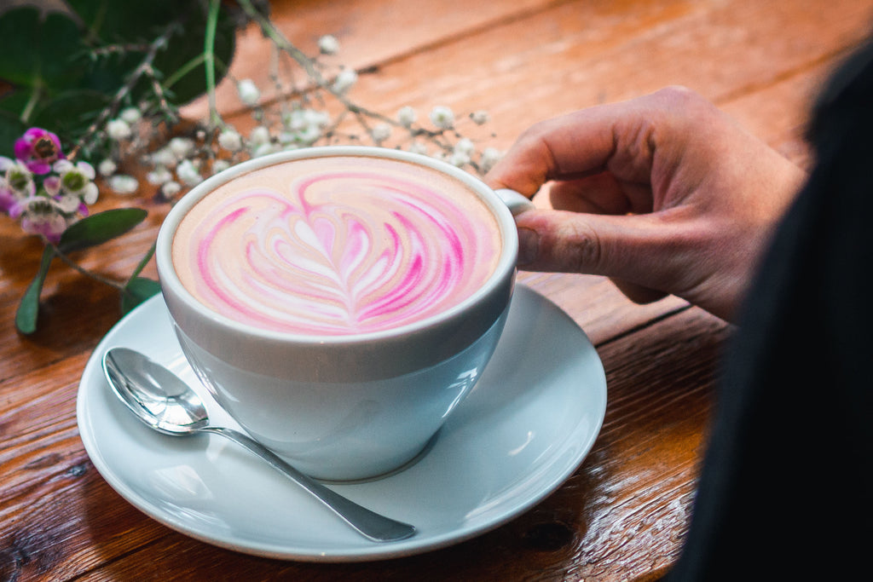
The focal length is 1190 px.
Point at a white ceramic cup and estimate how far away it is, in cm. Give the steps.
Location: (343, 371)
Edges: (194, 369), (499, 335)
Size in pixels = √((499 − 194)² + (369 − 335)²) = 307 px
True size ≈ 8.4 cm
Depth = focal length × true size ÷ size in pixels = 1190 × 8.4 ÷ 307 = 32.6 cm
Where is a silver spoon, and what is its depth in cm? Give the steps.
Location: (192, 418)
Edges: (103, 360), (404, 538)
Size in pixels = √((404 − 103)² + (538 − 360)²) = 350 px
True size ≈ 10.7 cm
Depth = focal length × true size ÷ size in pixels = 1190 × 10.7 ÷ 350 = 36.4 cm
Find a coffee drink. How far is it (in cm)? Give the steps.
Location: (337, 244)
Edges: (172, 252), (500, 239)
Size in pixels = √((500 − 172)² + (252 − 239)²) = 328 px
True size ≈ 9.9 cm
Depth = focal length × true size ÷ size in pixels = 1190 × 9.9 ÷ 328 = 35.9 cm
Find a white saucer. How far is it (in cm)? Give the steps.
Location: (426, 495)
Edges: (103, 473), (596, 429)
Size in pixels = √((596 − 103)² + (473 − 429)²) = 495 px
True size ≈ 14.6 cm
Depth = focal length × true size ÷ size in pixels = 1190 × 14.6 ÷ 495 = 35.1 cm
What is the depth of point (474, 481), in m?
0.347
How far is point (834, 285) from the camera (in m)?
0.221
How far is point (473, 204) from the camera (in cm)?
37.7
